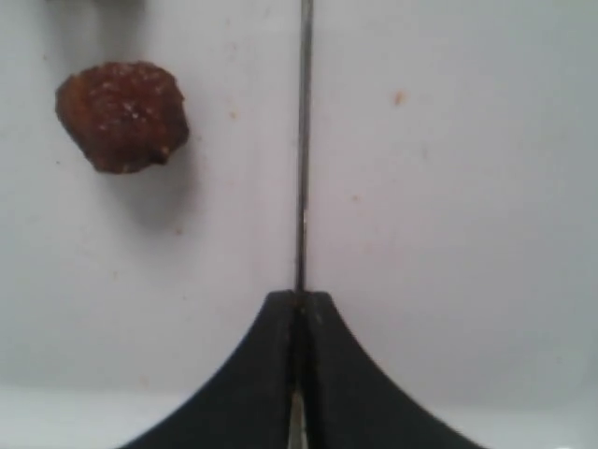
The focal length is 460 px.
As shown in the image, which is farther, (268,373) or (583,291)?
(583,291)

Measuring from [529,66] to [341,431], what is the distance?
0.273 ft

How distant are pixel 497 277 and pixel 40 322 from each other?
0.121 meters

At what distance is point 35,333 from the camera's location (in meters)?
0.129

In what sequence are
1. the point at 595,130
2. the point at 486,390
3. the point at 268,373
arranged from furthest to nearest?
the point at 486,390, the point at 595,130, the point at 268,373

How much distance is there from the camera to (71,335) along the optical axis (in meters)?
0.128

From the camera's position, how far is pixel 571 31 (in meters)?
0.097

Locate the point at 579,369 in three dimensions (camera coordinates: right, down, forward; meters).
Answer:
(0.074, 0.043, 0.122)

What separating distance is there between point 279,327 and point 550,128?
74mm

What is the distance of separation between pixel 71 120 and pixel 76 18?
28 mm

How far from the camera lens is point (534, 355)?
12.1 cm

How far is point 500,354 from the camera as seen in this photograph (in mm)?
122

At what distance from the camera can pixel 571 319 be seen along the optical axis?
117mm

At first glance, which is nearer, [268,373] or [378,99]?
[268,373]

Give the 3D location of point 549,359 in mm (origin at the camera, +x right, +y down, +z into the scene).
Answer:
(66, 41, 121)

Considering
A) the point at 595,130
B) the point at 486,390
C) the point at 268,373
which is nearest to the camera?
the point at 268,373

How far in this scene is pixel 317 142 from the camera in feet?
0.352

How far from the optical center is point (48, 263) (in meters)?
0.121

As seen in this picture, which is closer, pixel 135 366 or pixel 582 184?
pixel 582 184

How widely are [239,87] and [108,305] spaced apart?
0.068m

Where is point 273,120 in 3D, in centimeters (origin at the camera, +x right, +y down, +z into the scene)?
(-0.6, -1.9, 10.6)

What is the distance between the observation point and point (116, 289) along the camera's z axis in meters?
0.122

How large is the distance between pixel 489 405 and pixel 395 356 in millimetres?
30
